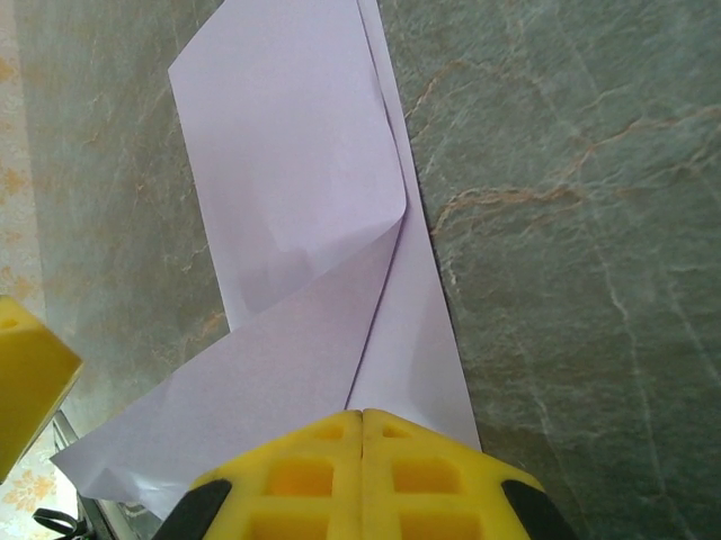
Input: If the hand keeps moving straight where it points, how far until the fingertips are level with the paper near (286, 95)?
Output: 6.9 centimetres
Input: What direction, left or right, puts the gripper in line with the paper near (286, 95)?
Output: Left
Input: Which direction along the image's vertical axis must the gripper shift to point at the paper near (286, 95)?
Output: Up
